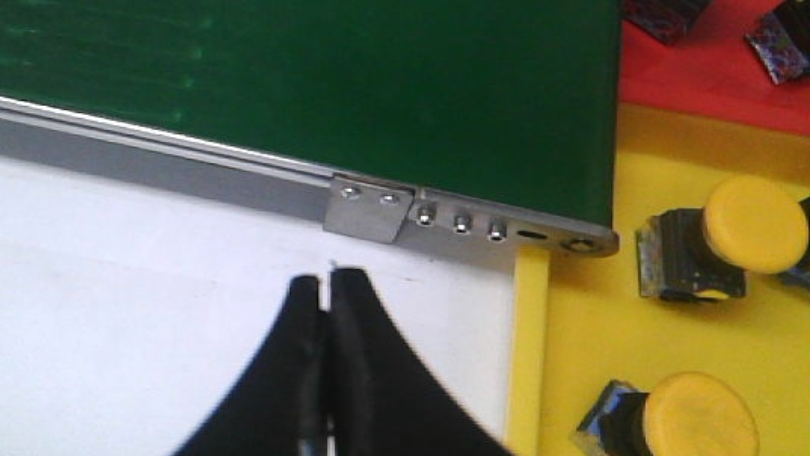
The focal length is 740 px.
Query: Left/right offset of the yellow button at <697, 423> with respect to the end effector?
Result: Probably 4.8 inches right.
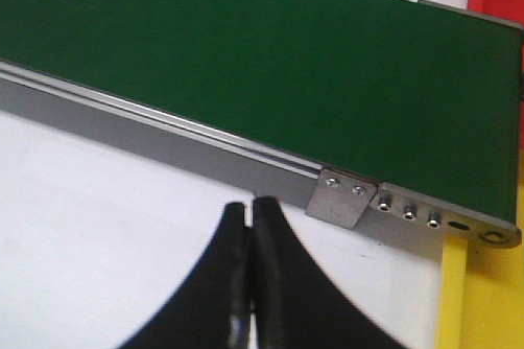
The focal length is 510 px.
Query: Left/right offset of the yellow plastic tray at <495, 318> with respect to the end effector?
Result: Probably 5.9 inches right.
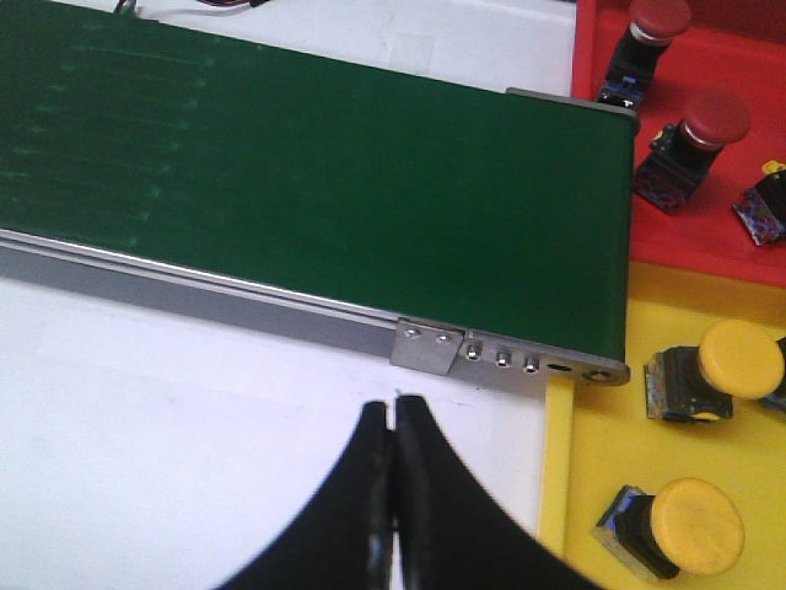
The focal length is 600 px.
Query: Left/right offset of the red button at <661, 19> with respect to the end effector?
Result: Probably 6.4 inches right.
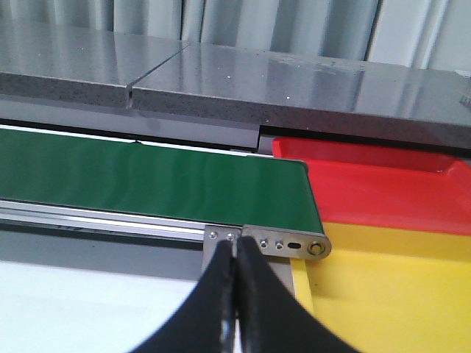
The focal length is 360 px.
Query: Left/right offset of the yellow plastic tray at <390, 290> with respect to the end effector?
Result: Probably 6.0 inches right.
